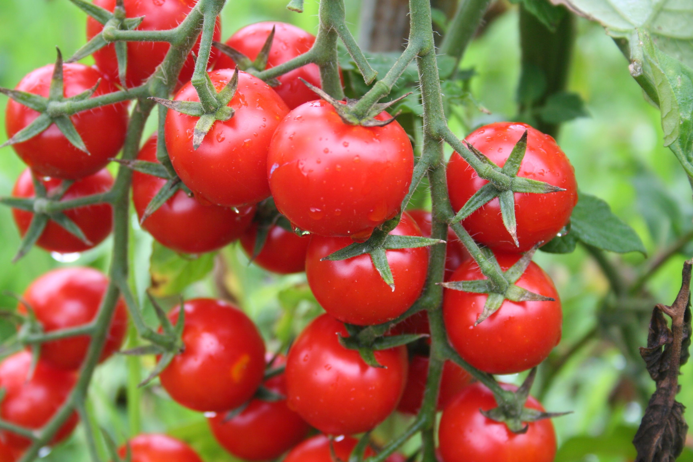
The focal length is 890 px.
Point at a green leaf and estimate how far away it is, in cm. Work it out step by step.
Pixel: (603, 226)
Edge pixels: (574, 208), (644, 253)
Apparent size = √((644 - 574)² + (253 - 208)²) = 83 px
Physical size ≈ 2.3 cm
Depth = focal length · physical size / apparent size = 890 · 2.3 / 83 = 24.7 cm
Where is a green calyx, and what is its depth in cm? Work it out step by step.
Pixel: (504, 187)
Edge pixels: (456, 222), (527, 132)
Apparent size = √((527 - 456)² + (222 - 132)²) = 115 px
Physical size ≈ 2.6 cm
Depth = focal length · physical size / apparent size = 890 · 2.6 / 115 = 20.1 cm
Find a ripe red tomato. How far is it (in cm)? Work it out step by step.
Pixel: (337, 172)
Edge pixels: (268, 156), (408, 187)
Apparent size = √((408 - 268)² + (187 - 156)²) = 143 px
Physical size ≈ 3.1 cm
Depth = focal length · physical size / apparent size = 890 · 3.1 / 143 = 19.3 cm
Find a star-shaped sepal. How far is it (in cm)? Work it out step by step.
Pixel: (500, 291)
Edge pixels: (446, 288), (554, 299)
Apparent size = √((554 - 446)² + (299 - 288)²) = 109 px
Physical size ≈ 2.6 cm
Depth = focal length · physical size / apparent size = 890 · 2.6 / 109 = 21.2 cm
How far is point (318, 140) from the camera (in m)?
0.19
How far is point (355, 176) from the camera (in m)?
0.19
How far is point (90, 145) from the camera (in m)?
0.24
